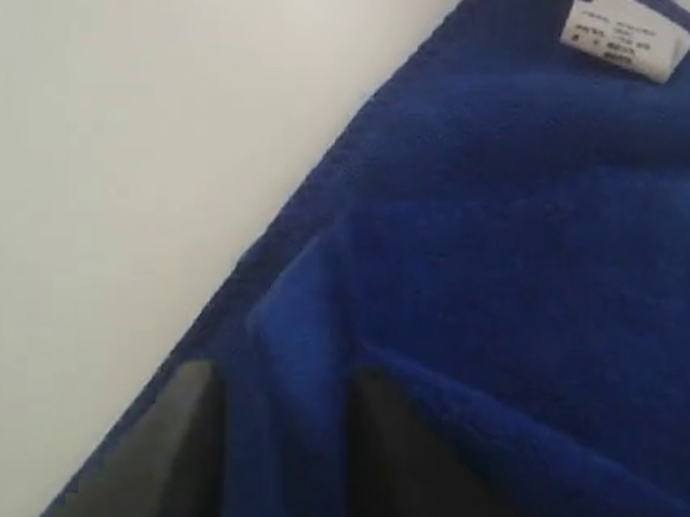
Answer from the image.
**distance camera the small white label
(Unit: cm)
If it isn't there, say "skip".**
Approx. 18.2cm

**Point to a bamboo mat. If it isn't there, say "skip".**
skip

